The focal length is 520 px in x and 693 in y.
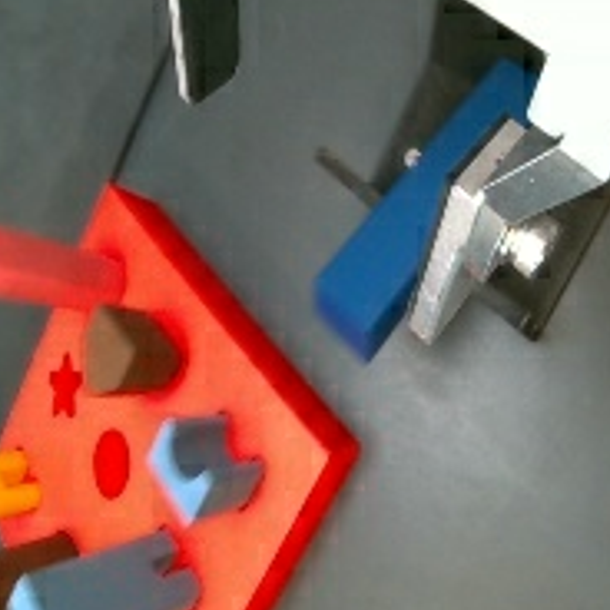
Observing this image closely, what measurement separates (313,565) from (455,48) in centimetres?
25.3

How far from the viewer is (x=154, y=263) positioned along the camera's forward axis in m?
0.353

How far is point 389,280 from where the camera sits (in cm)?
22.5

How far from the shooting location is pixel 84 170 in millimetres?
434

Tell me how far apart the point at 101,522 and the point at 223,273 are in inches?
6.20

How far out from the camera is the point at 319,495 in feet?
1.002

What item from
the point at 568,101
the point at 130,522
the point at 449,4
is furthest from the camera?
the point at 130,522

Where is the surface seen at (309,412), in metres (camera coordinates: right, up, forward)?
(0.003, -0.048, 0.313)

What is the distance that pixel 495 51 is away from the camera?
0.286m

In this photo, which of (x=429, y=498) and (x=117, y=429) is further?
(x=117, y=429)

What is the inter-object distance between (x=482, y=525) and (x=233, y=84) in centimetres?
28.6

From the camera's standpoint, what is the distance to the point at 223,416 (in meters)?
0.313

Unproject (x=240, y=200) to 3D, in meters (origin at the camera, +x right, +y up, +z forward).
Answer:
(-0.048, 0.059, 0.385)

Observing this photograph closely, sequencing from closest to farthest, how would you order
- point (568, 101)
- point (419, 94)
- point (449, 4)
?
point (568, 101), point (449, 4), point (419, 94)

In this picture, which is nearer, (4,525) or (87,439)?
(87,439)

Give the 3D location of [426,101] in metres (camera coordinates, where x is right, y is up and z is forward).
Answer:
(0.074, 0.094, 0.318)

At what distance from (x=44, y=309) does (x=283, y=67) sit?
10.71 inches

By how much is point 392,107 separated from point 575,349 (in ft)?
0.498

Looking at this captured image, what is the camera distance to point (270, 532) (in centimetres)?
29.7

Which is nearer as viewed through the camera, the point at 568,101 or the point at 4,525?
the point at 568,101

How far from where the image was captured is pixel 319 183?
1.165ft

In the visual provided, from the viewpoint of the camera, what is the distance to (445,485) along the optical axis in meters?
0.304

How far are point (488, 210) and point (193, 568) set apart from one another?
272mm
